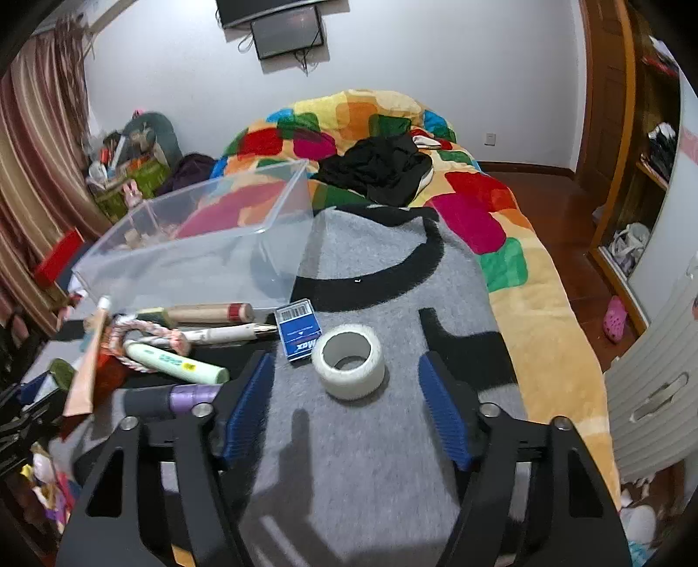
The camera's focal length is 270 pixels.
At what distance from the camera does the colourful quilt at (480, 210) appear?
47.5 centimeters
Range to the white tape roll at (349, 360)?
16.4 centimeters
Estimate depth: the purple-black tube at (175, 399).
12.3 centimeters
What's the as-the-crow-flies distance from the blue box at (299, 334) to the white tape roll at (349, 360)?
3.8 centimeters
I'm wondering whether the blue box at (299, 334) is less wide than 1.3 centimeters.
Nope
